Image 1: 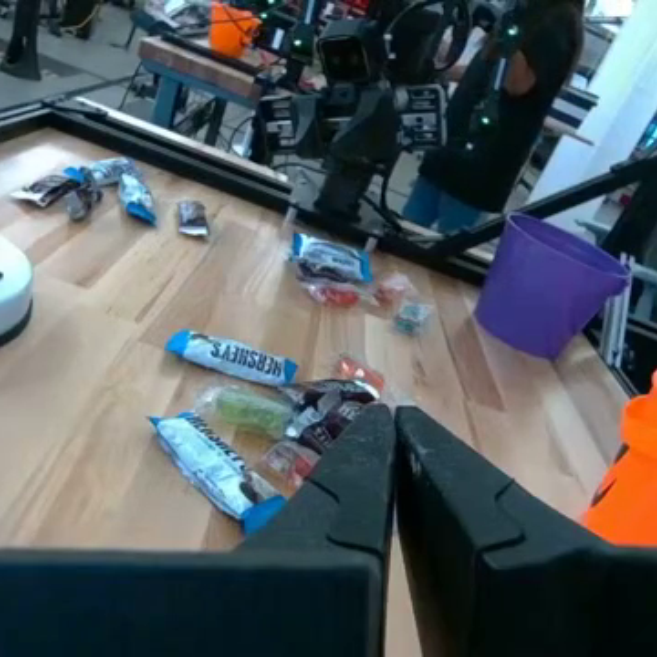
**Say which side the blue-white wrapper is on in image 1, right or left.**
Left.

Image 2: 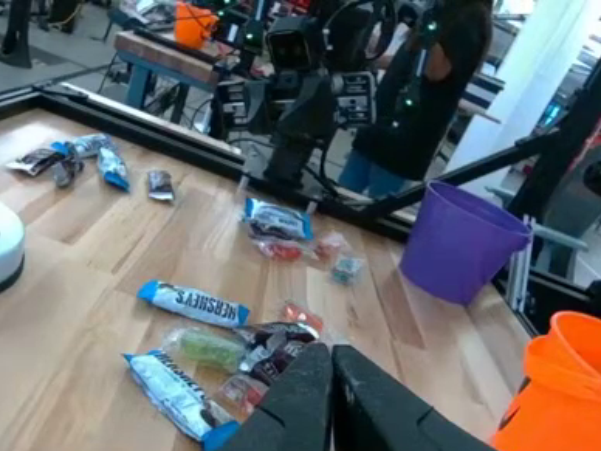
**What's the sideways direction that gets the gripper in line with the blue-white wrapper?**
Left.

